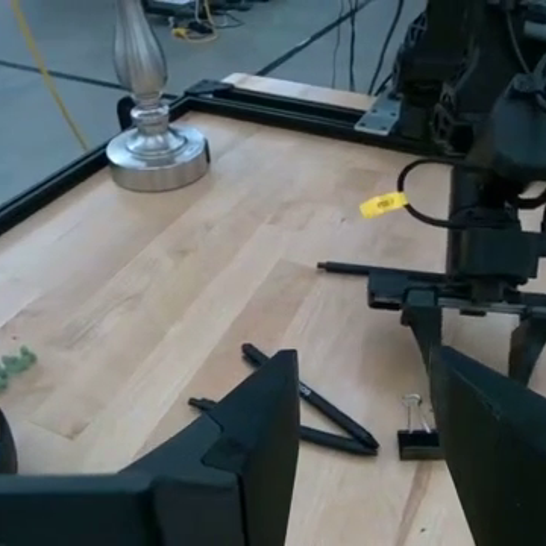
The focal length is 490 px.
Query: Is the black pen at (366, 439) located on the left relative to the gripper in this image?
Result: No.
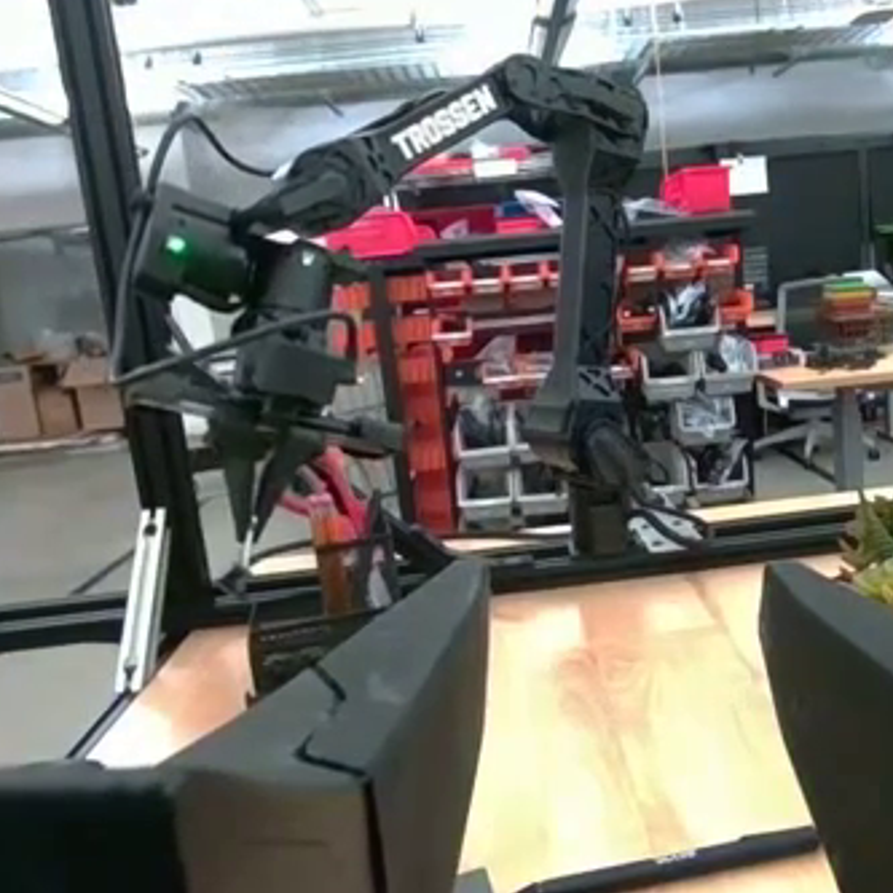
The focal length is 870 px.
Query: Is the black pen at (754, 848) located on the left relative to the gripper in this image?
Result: No.
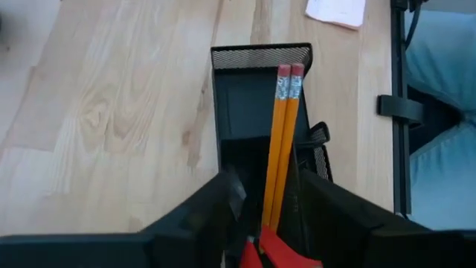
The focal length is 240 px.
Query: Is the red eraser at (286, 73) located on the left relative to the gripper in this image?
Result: No.
